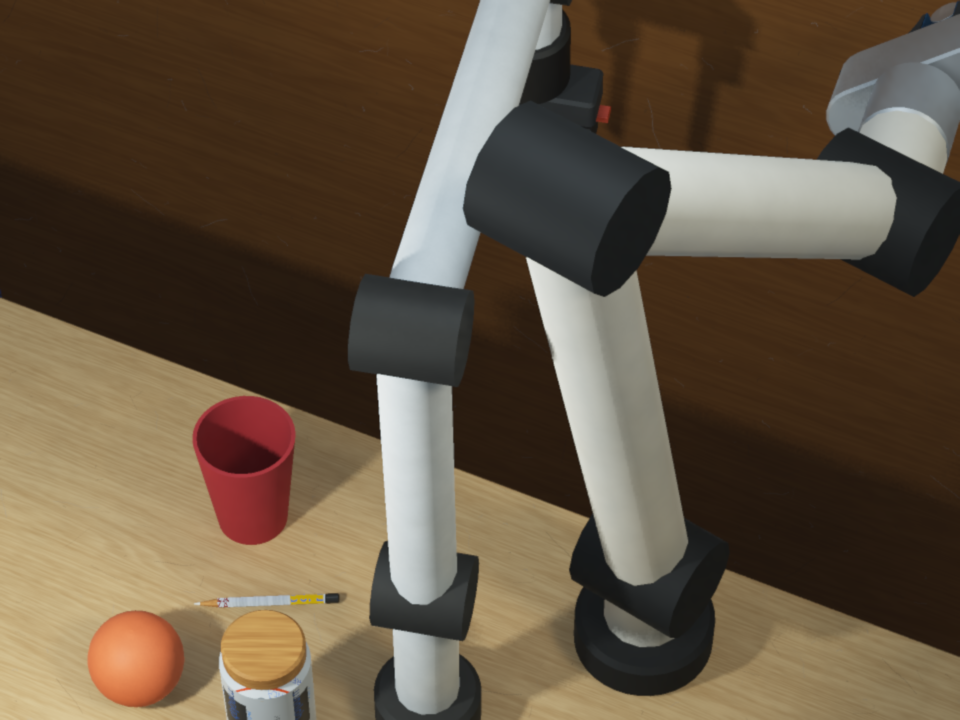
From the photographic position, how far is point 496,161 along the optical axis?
4.622 feet

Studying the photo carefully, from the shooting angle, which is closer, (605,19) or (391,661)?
(391,661)

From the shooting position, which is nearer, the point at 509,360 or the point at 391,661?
the point at 391,661

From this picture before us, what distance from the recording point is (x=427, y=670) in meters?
1.81

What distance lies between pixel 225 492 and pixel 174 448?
0.13 metres

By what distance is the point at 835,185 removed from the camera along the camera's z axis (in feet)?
5.17

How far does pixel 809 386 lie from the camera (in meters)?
2.28

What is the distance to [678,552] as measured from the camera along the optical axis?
1.80 metres

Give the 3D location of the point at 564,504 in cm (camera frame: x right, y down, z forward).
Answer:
(8.0, 13.6, 256.8)

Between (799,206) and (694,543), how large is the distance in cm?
35.3

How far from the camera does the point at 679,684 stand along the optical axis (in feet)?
6.24

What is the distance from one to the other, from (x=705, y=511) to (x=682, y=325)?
24.9 cm

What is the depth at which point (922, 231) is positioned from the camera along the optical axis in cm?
160.9

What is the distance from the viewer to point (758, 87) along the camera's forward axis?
2049mm

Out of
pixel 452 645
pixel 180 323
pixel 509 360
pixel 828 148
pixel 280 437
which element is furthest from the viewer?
pixel 180 323

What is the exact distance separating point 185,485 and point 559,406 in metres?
0.53

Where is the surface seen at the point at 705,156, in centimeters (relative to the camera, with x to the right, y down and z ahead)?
(12.4, -11.2, 150.1)
